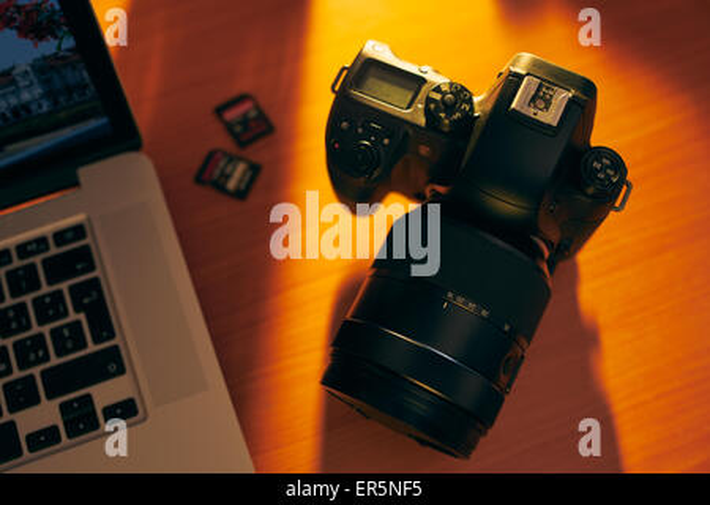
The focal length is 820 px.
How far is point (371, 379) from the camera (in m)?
0.357
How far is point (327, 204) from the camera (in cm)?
43.1
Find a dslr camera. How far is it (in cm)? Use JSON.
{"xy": [486, 231], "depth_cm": 38.3}
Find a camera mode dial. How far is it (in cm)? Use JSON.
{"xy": [450, 108], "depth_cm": 36.7}
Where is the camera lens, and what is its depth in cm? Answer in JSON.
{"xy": [439, 336], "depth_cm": 36.0}
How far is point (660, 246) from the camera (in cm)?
42.1
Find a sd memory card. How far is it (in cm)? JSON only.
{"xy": [227, 172], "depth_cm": 42.9}
